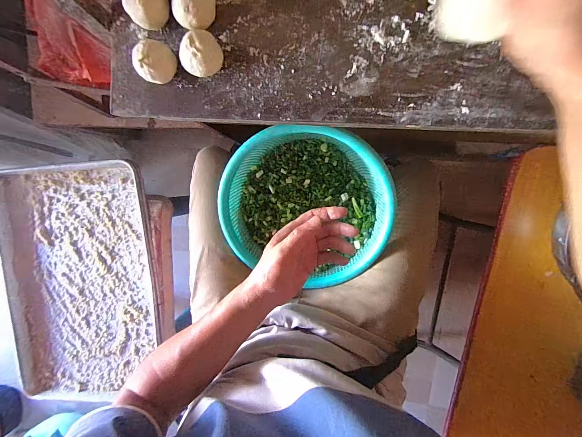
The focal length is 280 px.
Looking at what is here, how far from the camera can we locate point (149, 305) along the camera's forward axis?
728 mm

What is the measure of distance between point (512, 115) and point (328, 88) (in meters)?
0.216

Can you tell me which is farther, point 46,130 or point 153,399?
point 46,130

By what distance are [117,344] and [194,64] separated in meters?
0.774

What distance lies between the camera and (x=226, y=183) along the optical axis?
46.5 centimetres

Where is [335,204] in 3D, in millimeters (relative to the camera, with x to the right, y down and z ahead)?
(84, -26, 531)

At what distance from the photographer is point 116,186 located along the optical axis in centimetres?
71.1

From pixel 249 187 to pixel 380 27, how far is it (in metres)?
0.318

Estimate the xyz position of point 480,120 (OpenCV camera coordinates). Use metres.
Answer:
(0.225, -0.116, 0.336)

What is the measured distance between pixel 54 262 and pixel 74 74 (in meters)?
0.521

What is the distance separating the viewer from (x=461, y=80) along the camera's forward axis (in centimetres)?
33.4

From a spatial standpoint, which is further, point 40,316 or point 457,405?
point 40,316

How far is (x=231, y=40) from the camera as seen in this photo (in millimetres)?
358

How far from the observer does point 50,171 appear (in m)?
0.726

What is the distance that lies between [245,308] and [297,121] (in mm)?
242

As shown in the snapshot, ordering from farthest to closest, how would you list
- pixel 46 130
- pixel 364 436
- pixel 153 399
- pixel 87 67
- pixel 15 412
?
pixel 15 412 → pixel 46 130 → pixel 87 67 → pixel 153 399 → pixel 364 436

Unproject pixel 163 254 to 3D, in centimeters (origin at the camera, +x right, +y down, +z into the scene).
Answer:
(-34.5, 9.9, 77.0)

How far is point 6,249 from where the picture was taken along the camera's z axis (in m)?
0.794

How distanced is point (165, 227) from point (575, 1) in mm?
802

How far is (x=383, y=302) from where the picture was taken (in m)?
0.473

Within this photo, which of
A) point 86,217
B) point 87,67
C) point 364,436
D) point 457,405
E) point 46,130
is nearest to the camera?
point 364,436

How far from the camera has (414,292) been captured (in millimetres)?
503
